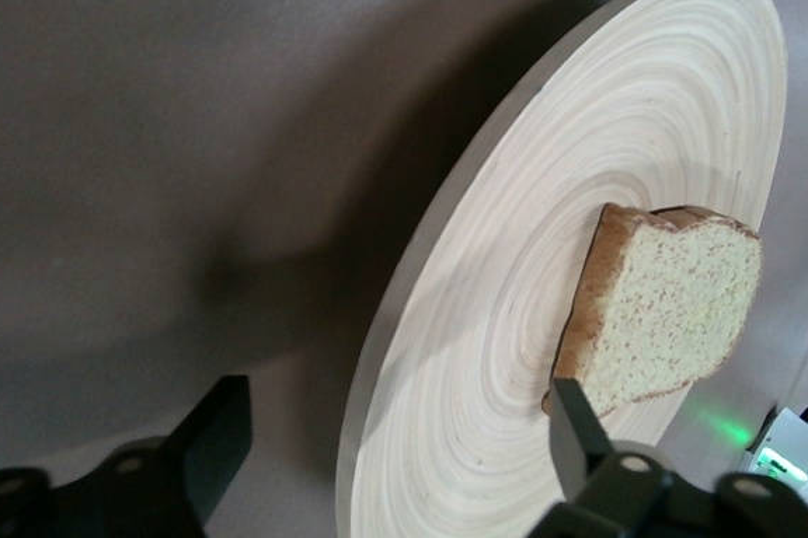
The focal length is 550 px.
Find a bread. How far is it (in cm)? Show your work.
Position in the image: (671, 278)
Edge pixels: (630, 403), (692, 208)
Apparent span = sqrt((692 - 630)^2 + (403 - 208)^2) = 205 px
Real span ≈ 11.3 cm
Distance = focal length * real span / apparent span = 550 * 11.3 / 205 = 30.3 cm
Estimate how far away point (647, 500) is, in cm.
9.6
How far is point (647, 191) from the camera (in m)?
0.276
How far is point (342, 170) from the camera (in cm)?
16.8
